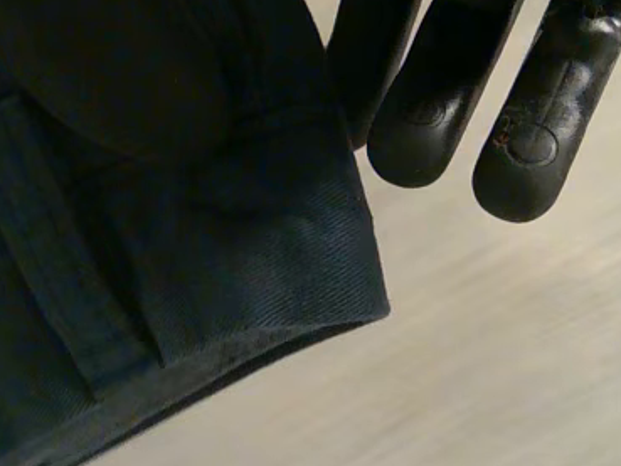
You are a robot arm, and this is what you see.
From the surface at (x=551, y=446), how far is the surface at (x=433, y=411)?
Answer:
About 7.6 cm apart.
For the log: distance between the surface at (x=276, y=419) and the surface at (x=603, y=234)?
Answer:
Somewhere around 23.3 cm.
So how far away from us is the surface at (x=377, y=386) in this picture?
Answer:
Roughly 42.3 cm.
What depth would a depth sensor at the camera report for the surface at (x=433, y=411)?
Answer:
That's 42.1 cm.
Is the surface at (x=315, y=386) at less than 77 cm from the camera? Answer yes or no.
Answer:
Yes.
